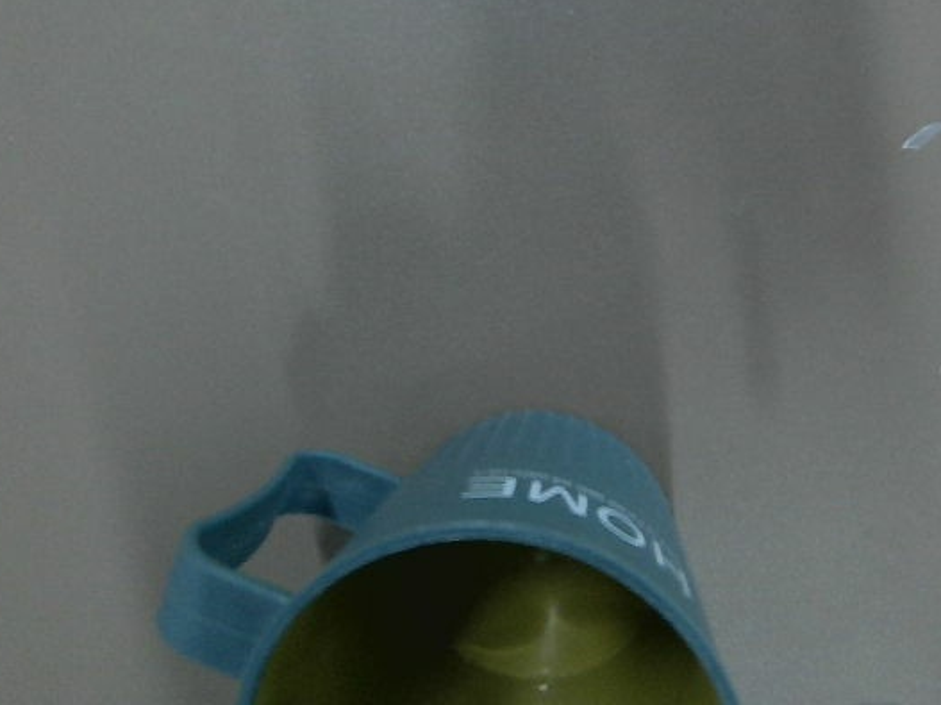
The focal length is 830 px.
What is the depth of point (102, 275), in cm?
22.8
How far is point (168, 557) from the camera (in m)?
0.232
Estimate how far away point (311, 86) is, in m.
0.222
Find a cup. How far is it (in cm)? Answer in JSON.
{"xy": [515, 572], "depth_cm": 22.7}
